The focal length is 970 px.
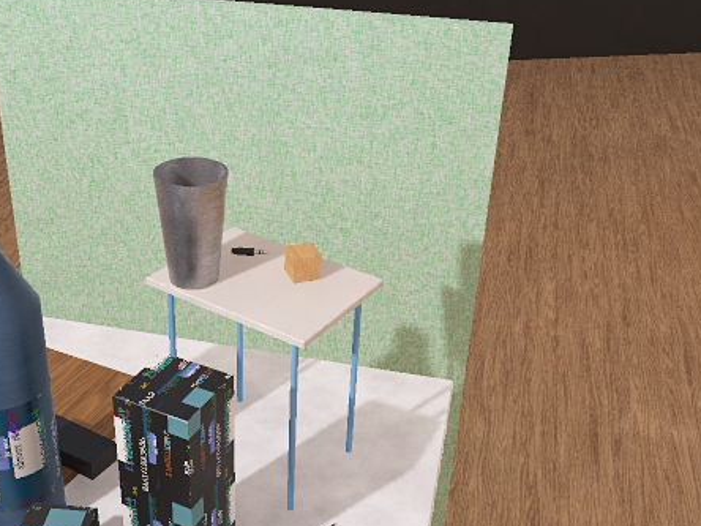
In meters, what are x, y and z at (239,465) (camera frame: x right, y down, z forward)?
(-0.115, 0.209, 0.997)

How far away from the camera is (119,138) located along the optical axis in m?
1.435

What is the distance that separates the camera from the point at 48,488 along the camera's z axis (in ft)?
2.879

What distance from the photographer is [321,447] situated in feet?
3.377

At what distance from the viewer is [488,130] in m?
1.329

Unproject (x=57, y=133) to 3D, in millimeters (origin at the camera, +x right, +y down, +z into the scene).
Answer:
(-444, -197, 1450)

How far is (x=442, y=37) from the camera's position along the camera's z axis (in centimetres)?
128.0

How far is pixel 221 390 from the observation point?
2.563 feet

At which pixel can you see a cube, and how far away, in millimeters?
(302, 263), 904 millimeters

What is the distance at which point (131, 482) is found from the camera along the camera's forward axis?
0.799 metres

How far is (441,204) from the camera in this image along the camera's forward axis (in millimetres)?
1392
